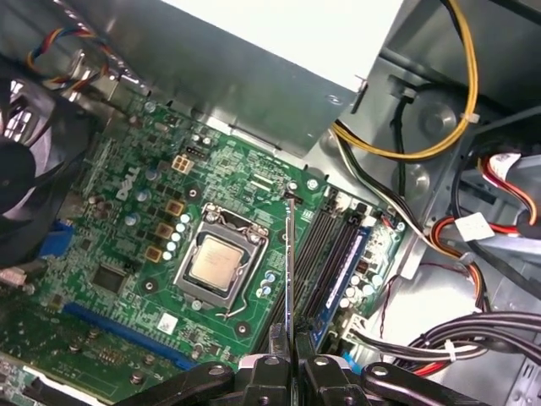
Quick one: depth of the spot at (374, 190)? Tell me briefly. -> Roughly 24.5 cm.
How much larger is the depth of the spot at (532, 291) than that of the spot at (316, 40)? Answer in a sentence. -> My estimate is 7.7 cm.
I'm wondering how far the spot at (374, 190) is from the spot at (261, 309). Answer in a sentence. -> They're about 12.0 cm apart.
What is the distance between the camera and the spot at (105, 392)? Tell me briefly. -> Close to 17.7 cm.
